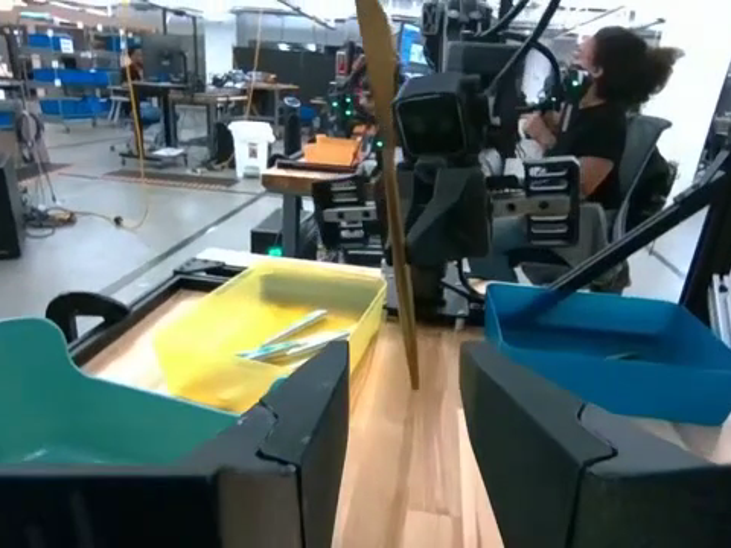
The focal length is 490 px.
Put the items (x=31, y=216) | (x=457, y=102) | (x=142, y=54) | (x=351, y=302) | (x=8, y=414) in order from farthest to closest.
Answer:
(x=142, y=54) → (x=31, y=216) → (x=351, y=302) → (x=8, y=414) → (x=457, y=102)

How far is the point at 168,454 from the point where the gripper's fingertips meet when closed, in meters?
0.331

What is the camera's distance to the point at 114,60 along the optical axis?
5074 millimetres

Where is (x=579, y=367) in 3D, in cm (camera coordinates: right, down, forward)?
(21.8, 9.5, 49.9)

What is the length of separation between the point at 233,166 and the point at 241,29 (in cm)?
137.0

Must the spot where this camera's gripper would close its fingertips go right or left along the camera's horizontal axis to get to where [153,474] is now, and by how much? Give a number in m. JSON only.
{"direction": "left", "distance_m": 0.025}

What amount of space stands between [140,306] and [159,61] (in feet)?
16.902

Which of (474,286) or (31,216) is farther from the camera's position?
(31,216)

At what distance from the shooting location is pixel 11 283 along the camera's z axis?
2.637m

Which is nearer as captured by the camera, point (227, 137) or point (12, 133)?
point (12, 133)

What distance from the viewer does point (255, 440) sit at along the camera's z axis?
62mm

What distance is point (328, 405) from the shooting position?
73mm

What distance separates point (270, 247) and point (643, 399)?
184.5 centimetres

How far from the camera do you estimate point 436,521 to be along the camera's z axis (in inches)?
14.64

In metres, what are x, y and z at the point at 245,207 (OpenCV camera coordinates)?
(-1.027, -0.569, 4.247)

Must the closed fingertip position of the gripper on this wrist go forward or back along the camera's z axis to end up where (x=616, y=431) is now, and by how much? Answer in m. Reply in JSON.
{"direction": "back", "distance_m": 0.044}

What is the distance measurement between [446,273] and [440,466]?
13.78 inches

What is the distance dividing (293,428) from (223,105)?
563.5cm

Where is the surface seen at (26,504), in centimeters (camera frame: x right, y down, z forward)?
(-2.4, 1.6, 3.4)

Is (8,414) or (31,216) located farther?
(31,216)

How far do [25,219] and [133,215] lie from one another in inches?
28.64

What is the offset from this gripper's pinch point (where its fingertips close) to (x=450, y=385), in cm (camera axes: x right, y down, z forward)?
(8.4, 10.5, 43.9)

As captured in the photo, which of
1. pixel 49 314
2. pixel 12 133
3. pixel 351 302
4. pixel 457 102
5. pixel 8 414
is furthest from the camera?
pixel 12 133

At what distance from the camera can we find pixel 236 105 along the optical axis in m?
5.222

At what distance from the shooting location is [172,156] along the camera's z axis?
17.165 feet

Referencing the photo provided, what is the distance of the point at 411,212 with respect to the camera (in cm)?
32.0

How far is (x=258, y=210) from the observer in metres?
4.169
